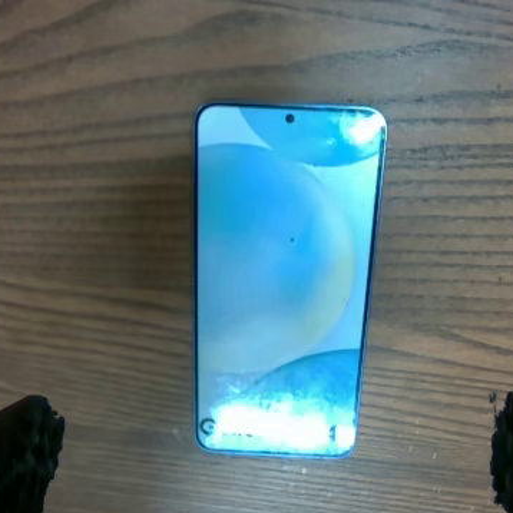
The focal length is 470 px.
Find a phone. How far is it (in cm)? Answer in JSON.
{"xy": [288, 158], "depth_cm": 18.2}
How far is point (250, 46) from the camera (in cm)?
18.0
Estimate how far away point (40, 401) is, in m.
0.091
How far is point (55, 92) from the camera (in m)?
0.185
